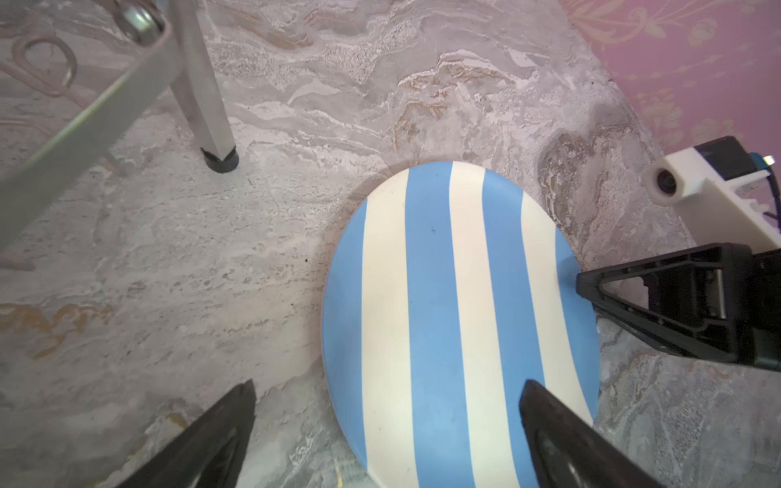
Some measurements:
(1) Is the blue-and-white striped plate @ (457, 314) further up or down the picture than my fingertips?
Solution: up
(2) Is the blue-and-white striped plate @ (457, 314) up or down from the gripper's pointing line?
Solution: down
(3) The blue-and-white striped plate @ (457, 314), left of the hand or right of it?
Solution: right
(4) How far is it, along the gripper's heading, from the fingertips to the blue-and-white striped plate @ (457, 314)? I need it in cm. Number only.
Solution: 7.1
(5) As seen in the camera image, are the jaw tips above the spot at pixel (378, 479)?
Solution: yes
